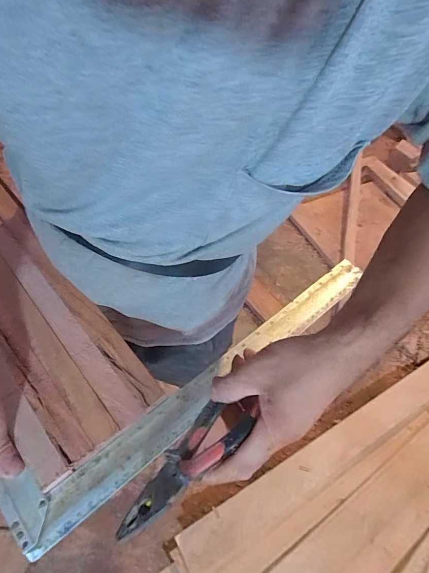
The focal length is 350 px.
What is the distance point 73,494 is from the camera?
330 mm

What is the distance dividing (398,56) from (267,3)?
0.242 ft

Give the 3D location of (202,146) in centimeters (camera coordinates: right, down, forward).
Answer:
(-0.8, -9.3, 23.6)

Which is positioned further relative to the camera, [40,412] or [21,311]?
[21,311]

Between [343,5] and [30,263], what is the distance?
0.428m

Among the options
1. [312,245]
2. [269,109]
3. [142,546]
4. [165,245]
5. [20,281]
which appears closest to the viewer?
[269,109]

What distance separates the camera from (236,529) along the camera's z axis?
0.963 meters

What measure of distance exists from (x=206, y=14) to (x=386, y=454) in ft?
4.188

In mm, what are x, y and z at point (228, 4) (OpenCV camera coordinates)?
(6, -134, 169)

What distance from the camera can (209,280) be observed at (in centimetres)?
42.9

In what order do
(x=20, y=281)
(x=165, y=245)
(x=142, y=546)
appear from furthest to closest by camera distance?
(x=142, y=546) → (x=20, y=281) → (x=165, y=245)

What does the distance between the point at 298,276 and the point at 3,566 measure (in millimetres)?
1429

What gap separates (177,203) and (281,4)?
14.2cm

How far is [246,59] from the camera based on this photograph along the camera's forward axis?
190 millimetres

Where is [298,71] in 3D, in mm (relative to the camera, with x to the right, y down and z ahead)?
(47, -119, 197)

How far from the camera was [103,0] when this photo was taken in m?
0.169

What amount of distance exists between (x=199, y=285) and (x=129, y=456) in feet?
0.648

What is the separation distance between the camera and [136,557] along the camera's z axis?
0.990 m

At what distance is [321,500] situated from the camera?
1.027 meters

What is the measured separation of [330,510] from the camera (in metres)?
1.018

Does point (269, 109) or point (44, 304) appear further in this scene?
point (44, 304)

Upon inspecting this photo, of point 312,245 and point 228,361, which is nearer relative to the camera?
point 228,361

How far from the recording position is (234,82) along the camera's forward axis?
20.0 centimetres
